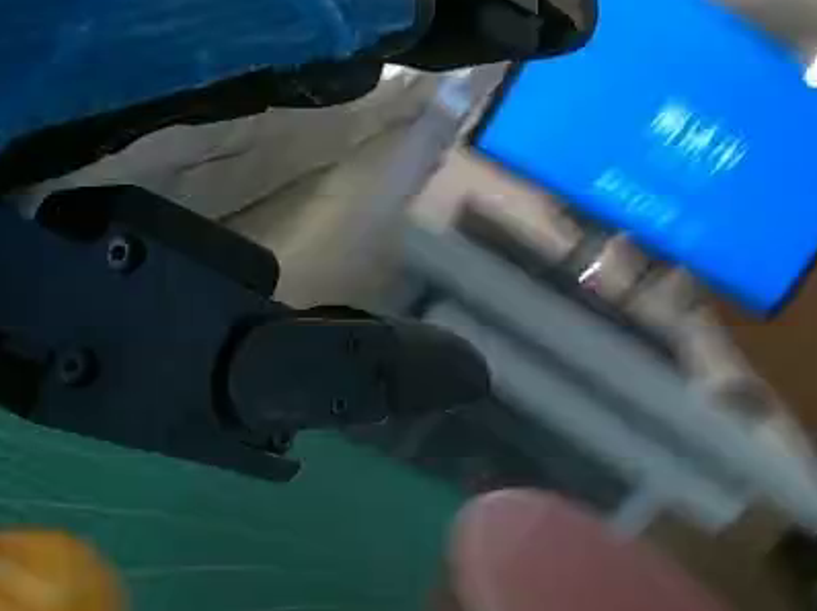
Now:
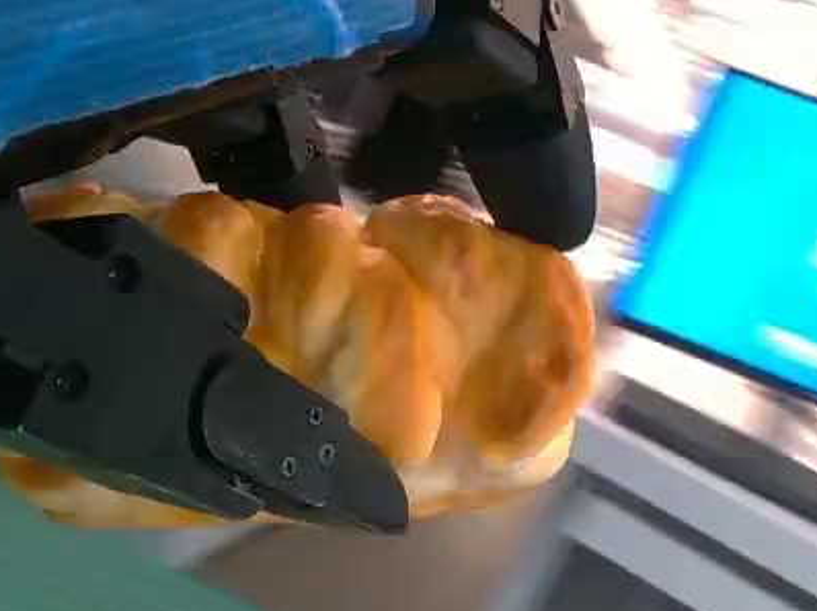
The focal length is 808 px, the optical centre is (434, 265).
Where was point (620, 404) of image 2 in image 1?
[458, 216]
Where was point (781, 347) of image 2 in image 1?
[596, 181]
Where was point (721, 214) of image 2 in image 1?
[570, 59]
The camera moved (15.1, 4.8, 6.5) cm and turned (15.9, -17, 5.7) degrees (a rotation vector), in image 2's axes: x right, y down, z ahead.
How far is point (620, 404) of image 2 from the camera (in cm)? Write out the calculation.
Match in image 1: (458, 216)
Lens distortion: small
Without the rotation = (458, 216) rotated by (-15.9, 17, -5.7) degrees = (718, 433)
Parallax in x = 718 - 620 = 98 px
Pixels from centre = 718 - 434 = 284 px
Depth = (focal length × move right - pixels from centre × move ahead) / parallax = (808 × 15.1 - 284 × 6.5) / 98 = (12200.8 - 1846) / 98 = 10354.8 / 98 = 105.7 cm
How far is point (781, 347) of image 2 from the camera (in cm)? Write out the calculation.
Match in image 1: (596, 181)
Lens distortion: small
Without the rotation = (596, 181) rotated by (-15.9, 17, -5.7) degrees = (874, 381)
Parallax in x = 874 - 781 = 93 px
Pixels from centre = 874 - 434 = 440 px
Depth = (focal length × move right - pixels from centre × move ahead) / parallax = (808 × 15.1 - 440 × 6.5) / 93 = (12200.8 - 2860) / 93 = 9340.8 / 93 = 100.4 cm
